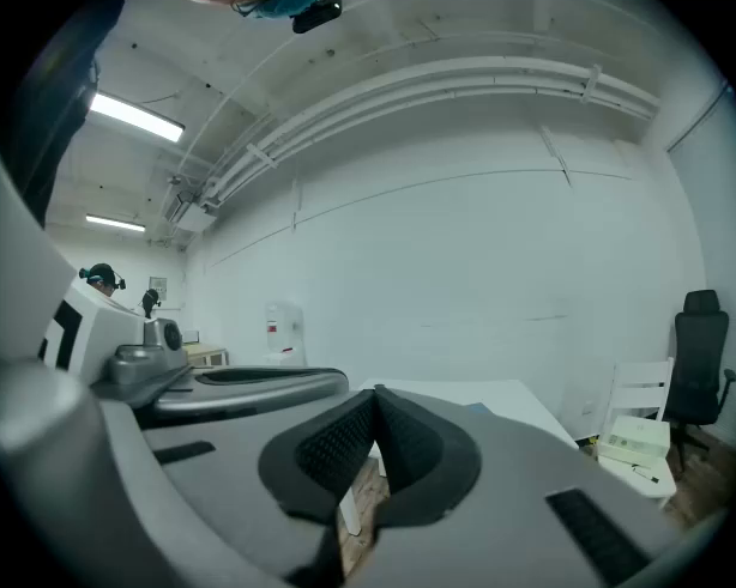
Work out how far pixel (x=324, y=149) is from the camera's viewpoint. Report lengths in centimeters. 168.8
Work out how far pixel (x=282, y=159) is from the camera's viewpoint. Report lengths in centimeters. 147.9
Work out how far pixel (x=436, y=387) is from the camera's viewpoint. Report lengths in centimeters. 86.6
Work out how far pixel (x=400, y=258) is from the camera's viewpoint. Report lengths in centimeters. 128.8
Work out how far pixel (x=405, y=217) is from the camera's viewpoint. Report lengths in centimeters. 128.3
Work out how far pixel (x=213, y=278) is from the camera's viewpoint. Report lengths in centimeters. 257.3
